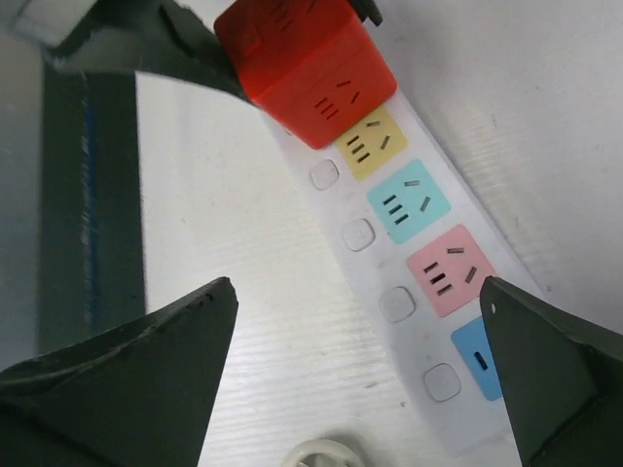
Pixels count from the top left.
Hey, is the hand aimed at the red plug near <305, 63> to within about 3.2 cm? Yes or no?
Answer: no
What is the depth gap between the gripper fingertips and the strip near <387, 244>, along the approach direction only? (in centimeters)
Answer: around 5.3 cm
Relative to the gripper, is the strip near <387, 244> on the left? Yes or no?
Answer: no
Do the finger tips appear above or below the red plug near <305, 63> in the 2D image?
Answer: below
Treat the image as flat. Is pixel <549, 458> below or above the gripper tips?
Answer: below
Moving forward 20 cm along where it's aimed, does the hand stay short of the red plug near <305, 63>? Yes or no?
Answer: no
